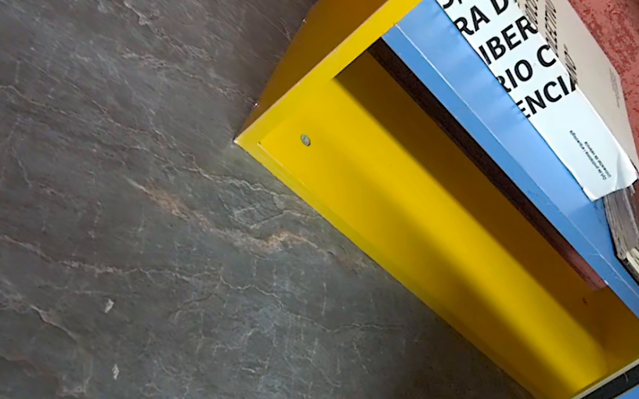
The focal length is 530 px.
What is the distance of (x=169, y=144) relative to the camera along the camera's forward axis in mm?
341

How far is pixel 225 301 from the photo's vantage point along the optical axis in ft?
1.063

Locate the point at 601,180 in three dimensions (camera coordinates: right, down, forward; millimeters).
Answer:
(218, -14, 378)

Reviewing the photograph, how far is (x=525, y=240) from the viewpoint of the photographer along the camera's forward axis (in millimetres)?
593

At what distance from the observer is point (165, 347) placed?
0.292m

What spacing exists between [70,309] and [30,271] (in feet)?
0.078

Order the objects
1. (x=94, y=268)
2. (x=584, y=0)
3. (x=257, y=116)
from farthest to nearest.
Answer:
(x=584, y=0)
(x=257, y=116)
(x=94, y=268)

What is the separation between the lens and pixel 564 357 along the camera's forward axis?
1.775 ft

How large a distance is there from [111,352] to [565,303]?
1.659ft

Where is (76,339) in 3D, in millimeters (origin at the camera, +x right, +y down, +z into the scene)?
(-107, 57, 267)

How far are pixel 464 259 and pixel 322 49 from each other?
25.1cm

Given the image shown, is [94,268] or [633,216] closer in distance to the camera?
[94,268]

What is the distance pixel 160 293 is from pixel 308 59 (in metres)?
0.162

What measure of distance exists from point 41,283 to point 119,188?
6.1 centimetres

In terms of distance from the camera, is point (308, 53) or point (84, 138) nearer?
point (84, 138)

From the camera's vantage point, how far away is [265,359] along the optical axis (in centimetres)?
32.5

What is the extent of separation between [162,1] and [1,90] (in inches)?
5.24

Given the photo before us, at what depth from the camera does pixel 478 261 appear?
50.6 centimetres

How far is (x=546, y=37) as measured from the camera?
0.340m

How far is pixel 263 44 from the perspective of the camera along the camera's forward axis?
0.440 metres

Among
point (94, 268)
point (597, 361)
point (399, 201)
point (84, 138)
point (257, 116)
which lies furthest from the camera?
point (597, 361)

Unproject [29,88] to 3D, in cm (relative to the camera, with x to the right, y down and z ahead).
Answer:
(-14.8, -5.6, 29.8)

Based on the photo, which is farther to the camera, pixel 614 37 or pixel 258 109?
pixel 614 37
